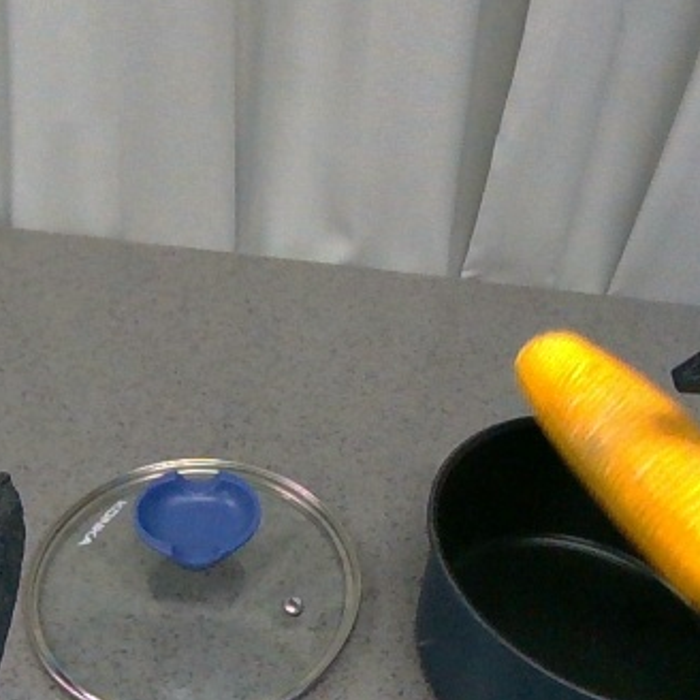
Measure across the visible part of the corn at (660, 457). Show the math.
Real span ≈ 3.9 cm
Opposite edges: (608, 513), (693, 423)
Span in pixels = sqrt((693 - 608)^2 + (513 - 423)^2) = 124 px
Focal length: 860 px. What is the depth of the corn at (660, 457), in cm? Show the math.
Depth = focal length * real span / span in pixels = 860 * 3.9 / 124 = 27.0 cm
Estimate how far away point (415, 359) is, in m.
0.630
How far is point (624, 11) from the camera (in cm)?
60.5
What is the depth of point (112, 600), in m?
0.428
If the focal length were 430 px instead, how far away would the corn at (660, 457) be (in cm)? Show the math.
Depth = focal length * real span / span in pixels = 430 * 3.9 / 124 = 13.5 cm
